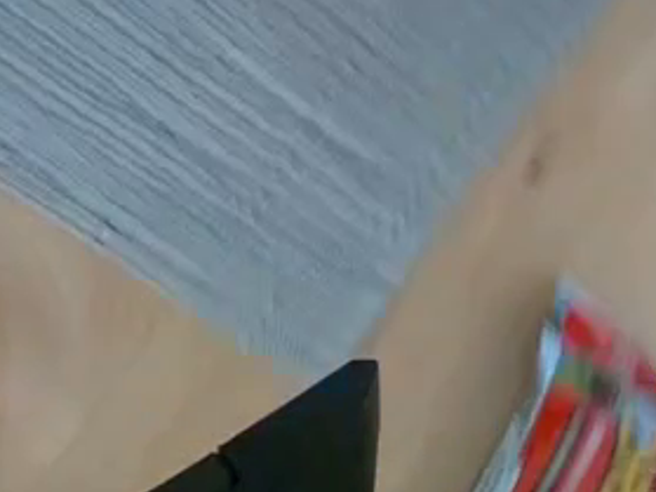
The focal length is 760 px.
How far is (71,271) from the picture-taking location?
15.5 cm

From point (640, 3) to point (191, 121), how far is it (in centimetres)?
9.3

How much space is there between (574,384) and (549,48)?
0.07 meters

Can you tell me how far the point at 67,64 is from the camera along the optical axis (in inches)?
5.80

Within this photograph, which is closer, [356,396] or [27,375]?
[356,396]

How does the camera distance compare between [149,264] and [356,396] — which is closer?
[356,396]

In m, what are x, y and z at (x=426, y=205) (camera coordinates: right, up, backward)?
(0.021, 0.008, -0.155)

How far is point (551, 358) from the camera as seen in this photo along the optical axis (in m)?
0.16

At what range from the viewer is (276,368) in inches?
6.31

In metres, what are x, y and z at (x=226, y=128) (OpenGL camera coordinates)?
(-0.019, 0.023, -0.151)

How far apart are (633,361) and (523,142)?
0.182 feet

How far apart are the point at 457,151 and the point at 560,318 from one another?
0.139 ft

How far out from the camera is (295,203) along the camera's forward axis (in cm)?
15.4

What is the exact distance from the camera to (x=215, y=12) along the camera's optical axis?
14.7 cm

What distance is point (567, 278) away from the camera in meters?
0.16

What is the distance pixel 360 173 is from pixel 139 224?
44 millimetres

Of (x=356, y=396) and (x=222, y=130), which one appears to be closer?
(x=356, y=396)

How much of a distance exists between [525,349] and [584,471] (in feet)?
0.09

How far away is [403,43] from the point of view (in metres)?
0.15

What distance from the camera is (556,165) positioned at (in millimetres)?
155

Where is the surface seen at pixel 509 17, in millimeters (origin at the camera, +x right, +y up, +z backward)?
(36, 45, -149)
